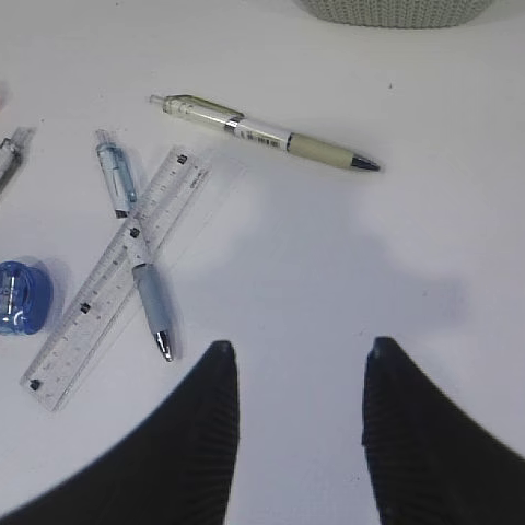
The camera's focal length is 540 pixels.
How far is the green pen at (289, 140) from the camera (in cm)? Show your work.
Physical span ≈ 15.2 cm
Opposite edges: (152, 95), (380, 171)
Apparent span = √((380 - 152)² + (171 - 95)²) = 240 px
Distance from the camera = focal length · physical span / apparent span = 540 · 15.2 / 240 = 34.2 cm
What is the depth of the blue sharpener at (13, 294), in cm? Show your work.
Physical span ≈ 4.0 cm
Opposite edges: (8, 334), (19, 261)
Apparent span = √((19 - 8)² + (334 - 261)²) = 74 px
Distance from the camera = focal length · physical span / apparent span = 540 · 4.0 / 74 = 29.2 cm
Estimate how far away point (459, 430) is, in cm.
8.1
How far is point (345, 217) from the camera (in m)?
0.30
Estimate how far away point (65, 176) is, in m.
0.33
